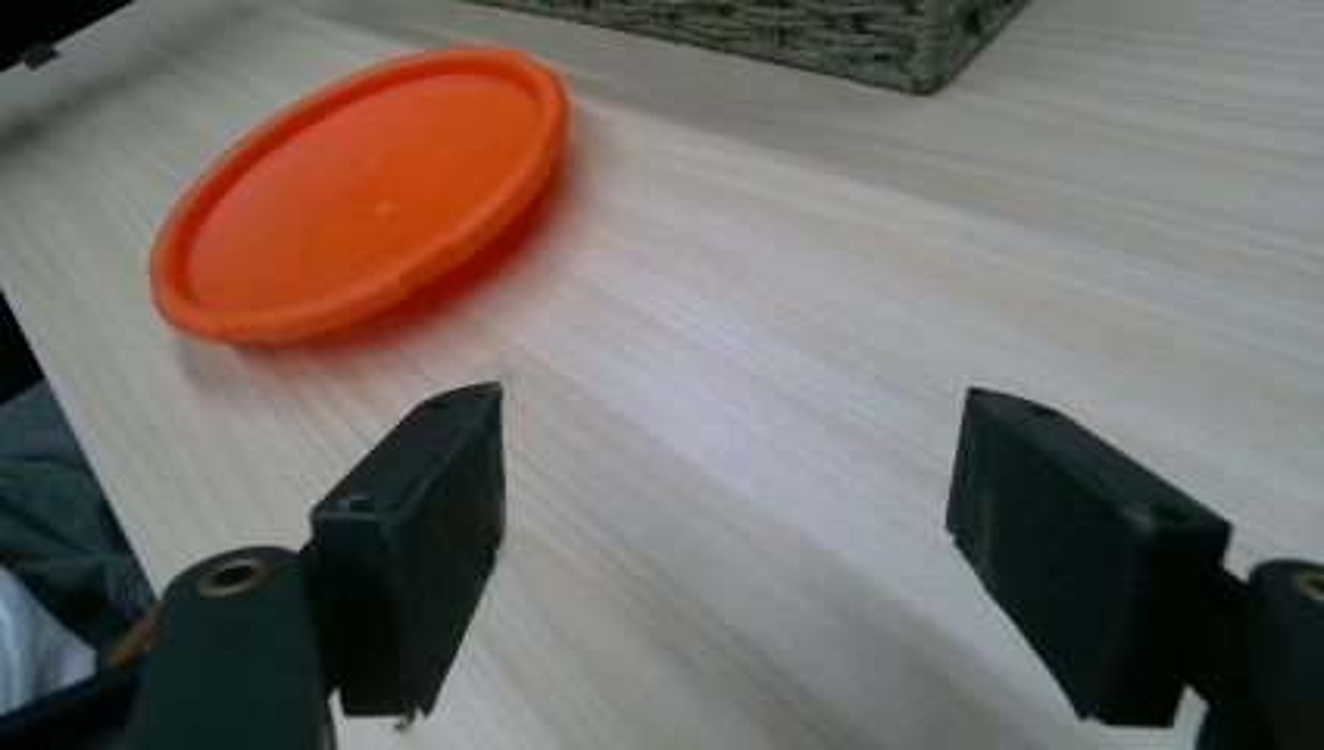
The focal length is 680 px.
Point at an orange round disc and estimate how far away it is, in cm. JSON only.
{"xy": [373, 182], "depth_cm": 25.0}
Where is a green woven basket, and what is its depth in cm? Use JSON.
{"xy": [885, 42], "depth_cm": 20.9}
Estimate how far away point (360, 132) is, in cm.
26.8
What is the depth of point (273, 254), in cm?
23.2
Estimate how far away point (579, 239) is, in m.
0.213
